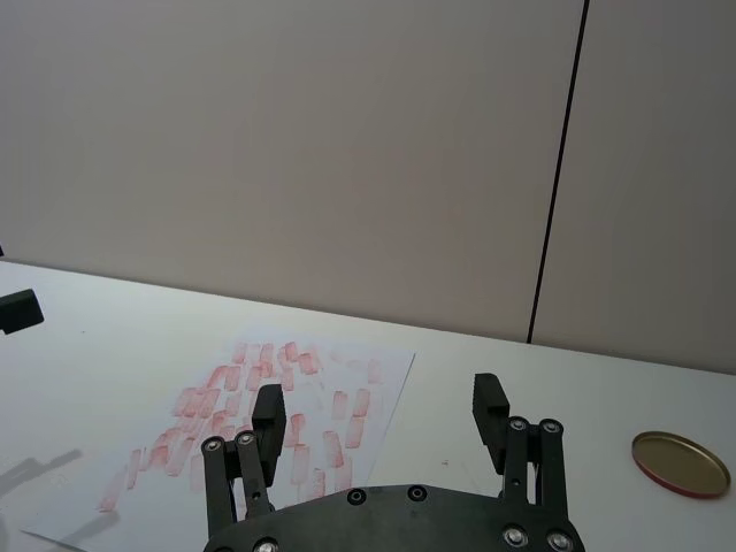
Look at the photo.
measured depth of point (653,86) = 39 cm
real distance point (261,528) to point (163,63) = 57 cm
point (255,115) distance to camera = 51 cm
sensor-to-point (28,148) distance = 64 cm
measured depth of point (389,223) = 52 cm
